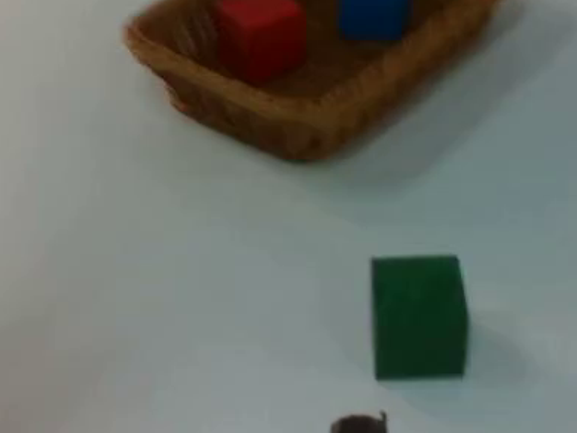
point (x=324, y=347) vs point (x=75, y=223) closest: point (x=324, y=347)
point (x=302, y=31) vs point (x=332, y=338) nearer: point (x=332, y=338)
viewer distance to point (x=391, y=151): 64 cm
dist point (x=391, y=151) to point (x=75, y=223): 22 cm
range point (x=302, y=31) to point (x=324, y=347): 27 cm
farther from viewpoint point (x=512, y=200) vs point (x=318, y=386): point (x=512, y=200)
